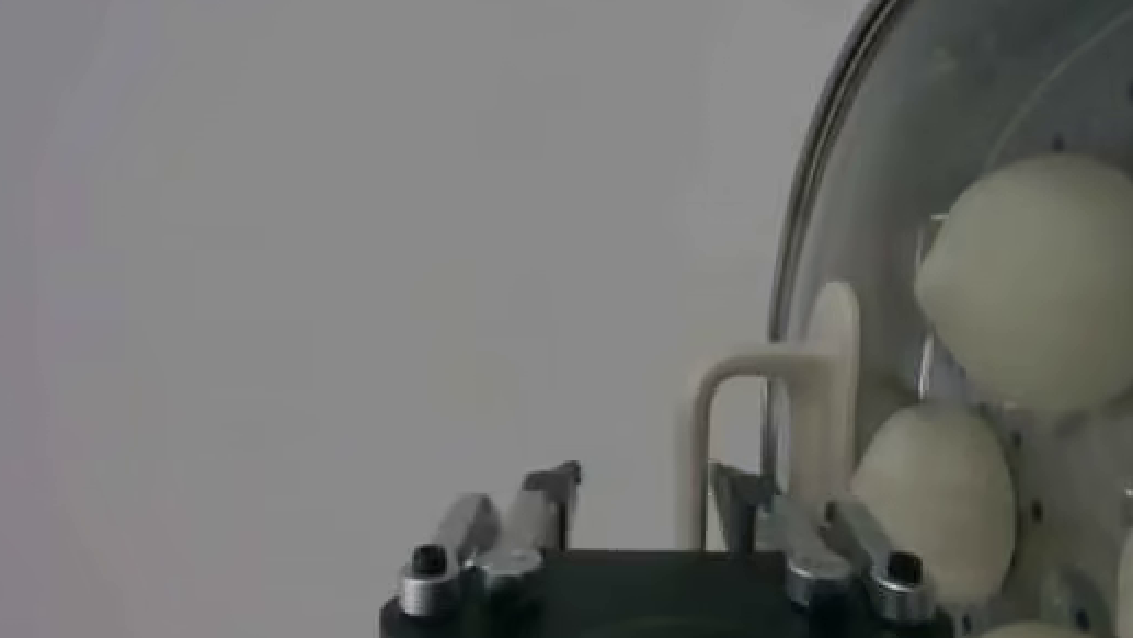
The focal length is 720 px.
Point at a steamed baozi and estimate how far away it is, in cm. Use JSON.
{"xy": [1044, 277], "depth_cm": 19.7}
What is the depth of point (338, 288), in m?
0.51
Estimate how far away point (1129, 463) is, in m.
0.21
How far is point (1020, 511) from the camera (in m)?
0.26
